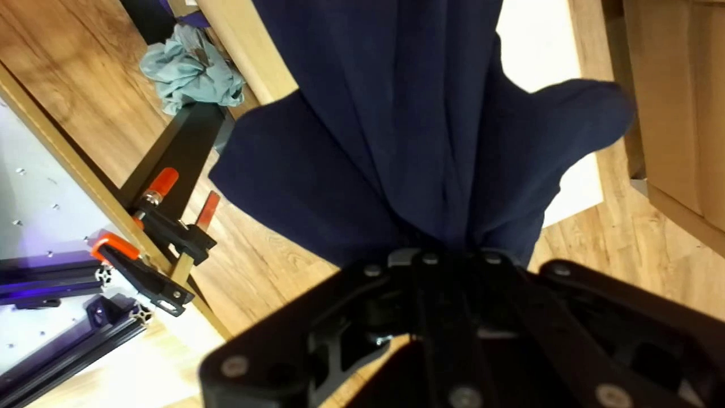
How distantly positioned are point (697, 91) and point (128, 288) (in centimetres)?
114.2

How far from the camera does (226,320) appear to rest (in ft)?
4.881

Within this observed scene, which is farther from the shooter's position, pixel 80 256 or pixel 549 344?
pixel 80 256

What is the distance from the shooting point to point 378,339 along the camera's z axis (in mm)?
124

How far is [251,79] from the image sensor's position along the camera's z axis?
0.638 m

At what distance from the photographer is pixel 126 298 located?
0.442 metres

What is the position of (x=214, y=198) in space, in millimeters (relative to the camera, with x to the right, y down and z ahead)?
(-230, -10, 633)

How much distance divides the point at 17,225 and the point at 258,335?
427 millimetres

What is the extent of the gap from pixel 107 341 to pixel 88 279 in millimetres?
76

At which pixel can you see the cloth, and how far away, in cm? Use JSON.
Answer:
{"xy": [407, 142], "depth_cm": 13.8}

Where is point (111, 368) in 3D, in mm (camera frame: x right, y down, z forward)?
(-327, 211, 537)

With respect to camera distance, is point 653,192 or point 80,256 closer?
point 80,256

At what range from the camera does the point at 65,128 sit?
3.515ft

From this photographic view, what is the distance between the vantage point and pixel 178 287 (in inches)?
17.26

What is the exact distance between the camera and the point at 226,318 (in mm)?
1481

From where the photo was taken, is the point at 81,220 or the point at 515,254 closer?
the point at 515,254

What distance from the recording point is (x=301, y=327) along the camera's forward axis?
0.096 meters

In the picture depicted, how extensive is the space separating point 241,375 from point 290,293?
143.0 centimetres
